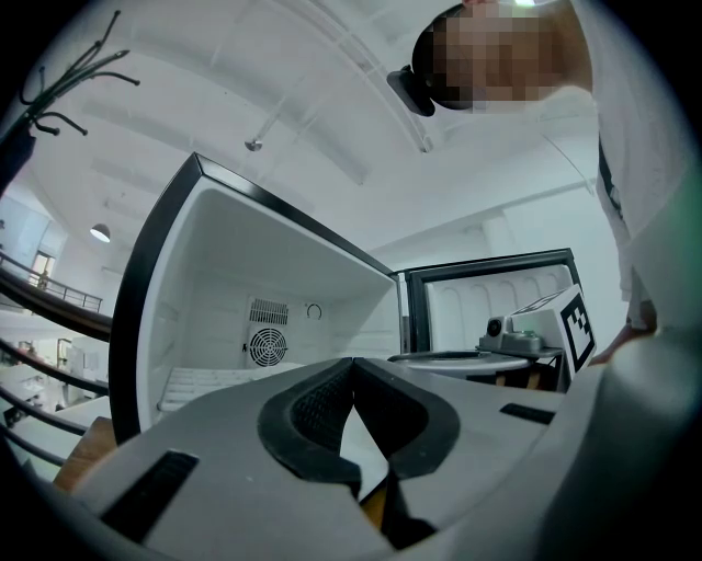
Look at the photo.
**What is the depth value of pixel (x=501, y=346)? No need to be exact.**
5 inches

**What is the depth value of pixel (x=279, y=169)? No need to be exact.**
111 inches

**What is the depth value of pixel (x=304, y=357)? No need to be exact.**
15 inches

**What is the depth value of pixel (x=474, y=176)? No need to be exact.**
69 inches

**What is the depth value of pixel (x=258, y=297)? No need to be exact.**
13 inches

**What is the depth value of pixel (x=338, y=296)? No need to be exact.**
17 inches

